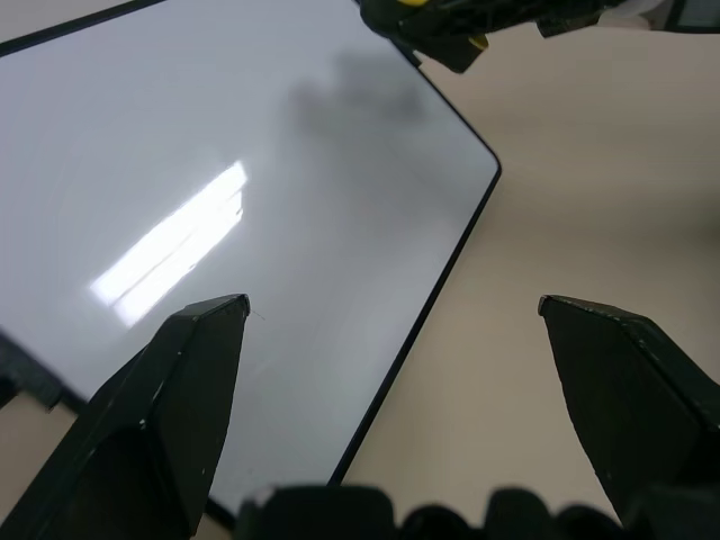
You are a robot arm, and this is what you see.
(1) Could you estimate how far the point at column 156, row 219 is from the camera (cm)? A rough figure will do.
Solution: 17 cm
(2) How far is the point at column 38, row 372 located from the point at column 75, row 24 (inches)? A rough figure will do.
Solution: 6 in
